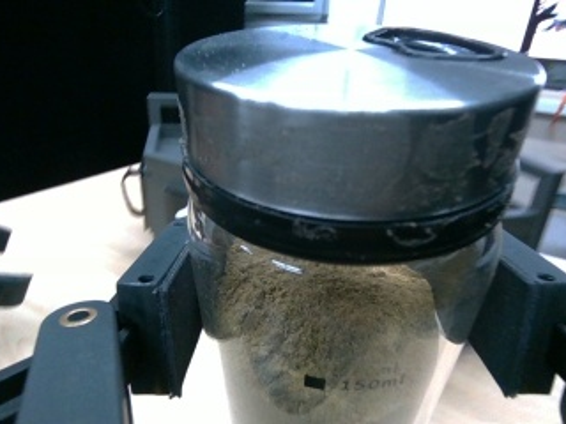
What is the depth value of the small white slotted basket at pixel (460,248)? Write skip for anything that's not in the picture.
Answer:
skip
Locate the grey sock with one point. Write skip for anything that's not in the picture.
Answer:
skip
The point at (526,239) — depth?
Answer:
Close to 262 millimeters.
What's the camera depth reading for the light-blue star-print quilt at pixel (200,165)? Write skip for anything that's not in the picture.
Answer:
skip
